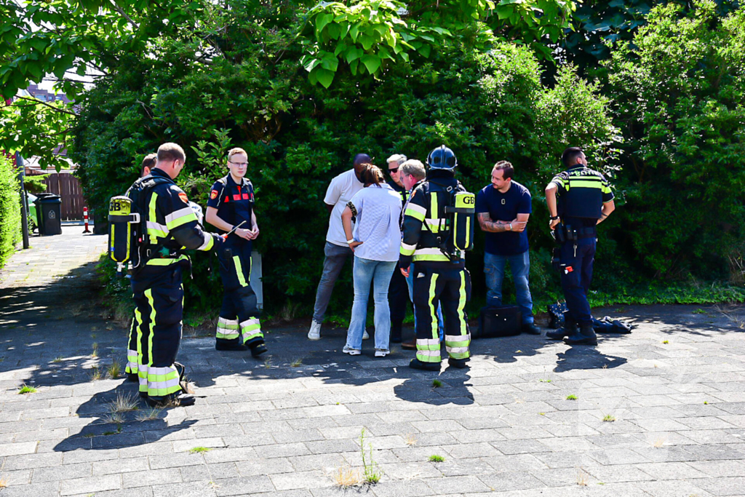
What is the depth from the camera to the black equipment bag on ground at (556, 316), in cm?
827.3
